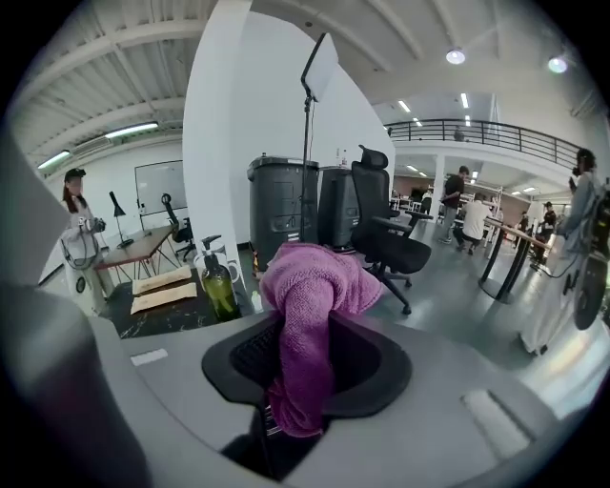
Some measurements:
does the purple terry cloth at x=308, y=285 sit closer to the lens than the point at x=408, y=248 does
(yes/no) Yes.
